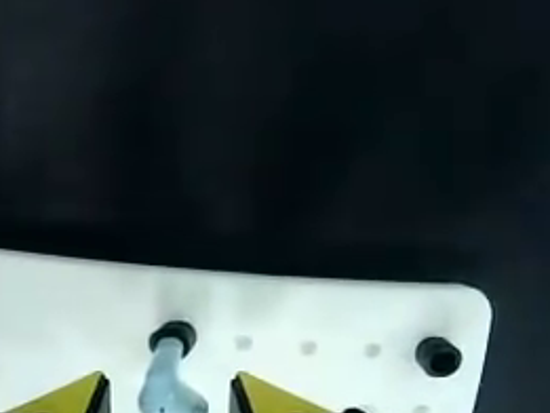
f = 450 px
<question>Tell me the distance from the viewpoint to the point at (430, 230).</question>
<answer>5.4 inches</answer>
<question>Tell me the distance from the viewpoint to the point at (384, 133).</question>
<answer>5.4 inches</answer>
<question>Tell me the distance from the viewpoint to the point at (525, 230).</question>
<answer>5.3 inches</answer>
